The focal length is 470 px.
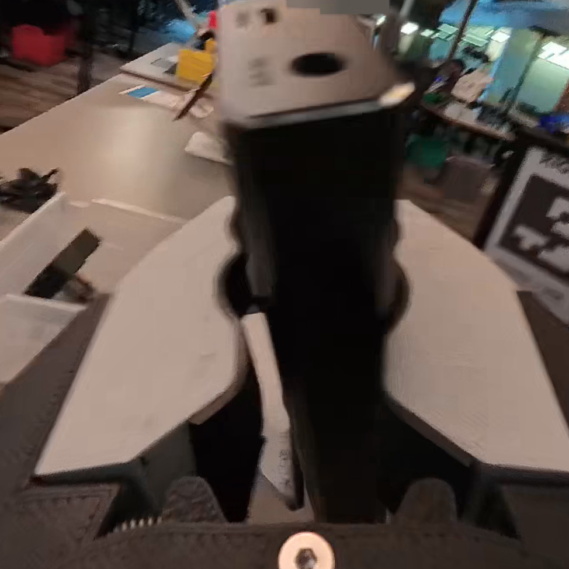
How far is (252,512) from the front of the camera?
0.406m

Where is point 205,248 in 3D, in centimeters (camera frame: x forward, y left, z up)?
(10.6, 1.7, 0.9)

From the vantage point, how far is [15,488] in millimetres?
67

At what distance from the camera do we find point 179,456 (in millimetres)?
70

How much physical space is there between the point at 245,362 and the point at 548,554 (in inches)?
1.88

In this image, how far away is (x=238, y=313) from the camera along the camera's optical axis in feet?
0.334

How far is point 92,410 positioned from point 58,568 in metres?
0.023

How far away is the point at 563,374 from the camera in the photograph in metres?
0.074

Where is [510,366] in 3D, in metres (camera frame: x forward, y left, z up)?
(0.076, -0.037, -0.013)

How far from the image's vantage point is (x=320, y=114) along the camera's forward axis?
2.36 inches

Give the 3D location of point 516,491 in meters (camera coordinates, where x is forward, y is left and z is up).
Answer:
(0.061, -0.030, -0.026)

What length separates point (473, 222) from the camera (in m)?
3.861

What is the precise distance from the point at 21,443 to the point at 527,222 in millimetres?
891

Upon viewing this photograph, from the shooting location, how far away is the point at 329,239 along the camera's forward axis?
74 mm

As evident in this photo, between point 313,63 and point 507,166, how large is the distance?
868 millimetres

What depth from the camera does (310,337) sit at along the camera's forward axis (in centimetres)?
9.0
